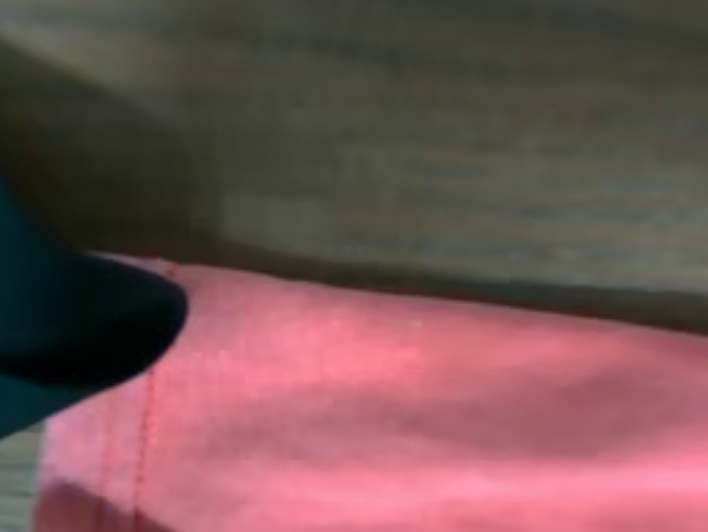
<question>How far is it from the surface at (546, 329) over to the surface at (557, 469) in mm?</question>
<answer>Approx. 26mm.</answer>
<question>How far is it from the surface at (89, 86) over to the surface at (455, 527) in mm?</question>
<answer>Approx. 105mm.</answer>
<question>How far is it from the surface at (400, 472) over to the surface at (654, 257) in mm?</question>
<answer>Approx. 61mm.</answer>
<question>How much distance separates the camera from the surface at (455, 527) in mm?</question>
<answer>Approx. 165mm.</answer>
<question>Find the distance between the surface at (89, 86) and the camera. Use mm.</question>
<answer>Approx. 168mm.</answer>
<question>the camera and the surface at (654, 257) more than 200mm apart? True or false?</question>
<answer>False.</answer>
